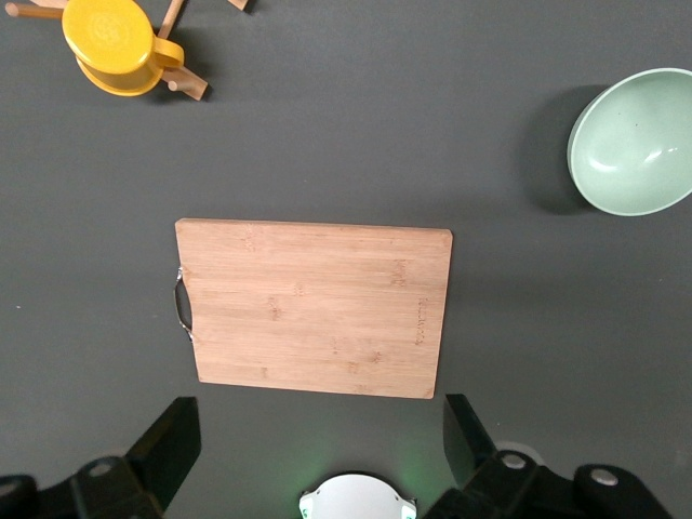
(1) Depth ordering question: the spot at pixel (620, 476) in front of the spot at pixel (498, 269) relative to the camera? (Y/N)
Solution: Y
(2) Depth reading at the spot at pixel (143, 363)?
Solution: 23.7 inches
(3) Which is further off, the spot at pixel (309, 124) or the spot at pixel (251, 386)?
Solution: the spot at pixel (251, 386)
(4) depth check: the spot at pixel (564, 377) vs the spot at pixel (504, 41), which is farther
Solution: the spot at pixel (564, 377)
